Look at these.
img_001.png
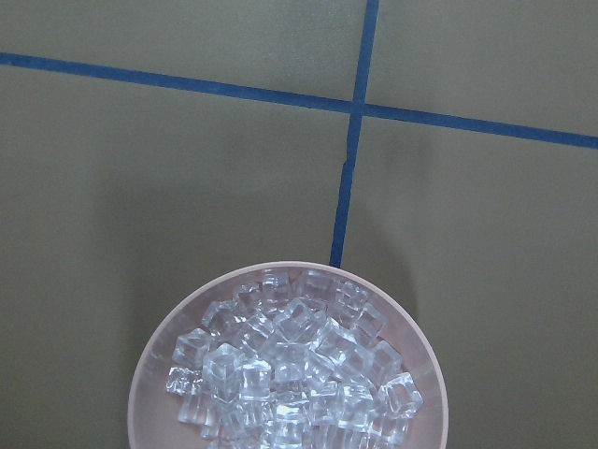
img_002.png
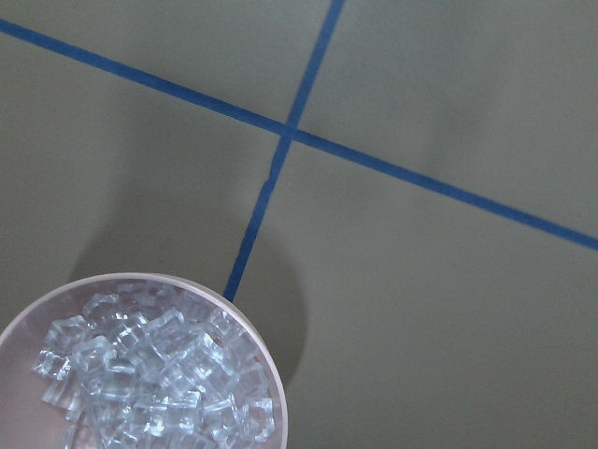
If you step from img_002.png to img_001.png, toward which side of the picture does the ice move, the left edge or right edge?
Right edge.
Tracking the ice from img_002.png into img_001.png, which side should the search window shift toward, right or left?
Right.
